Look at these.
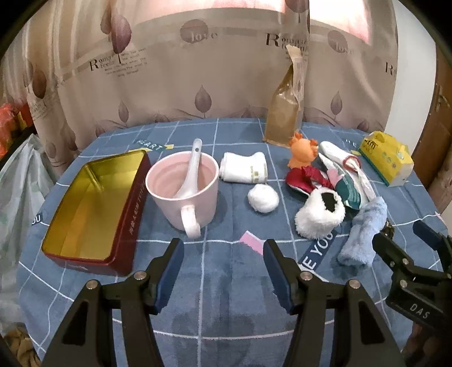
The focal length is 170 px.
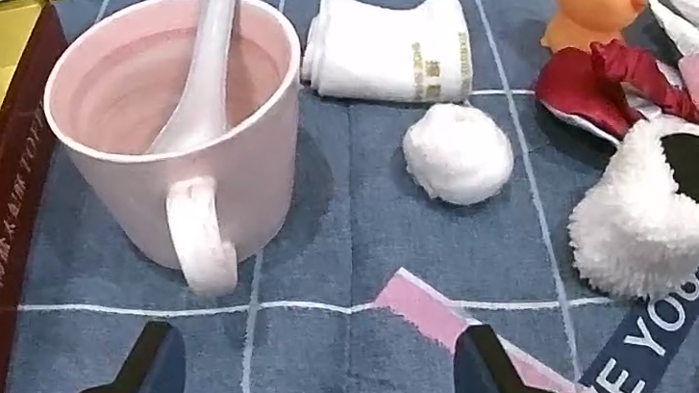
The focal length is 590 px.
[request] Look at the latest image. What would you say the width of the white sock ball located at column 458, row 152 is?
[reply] Around 0.045m, I'd say.
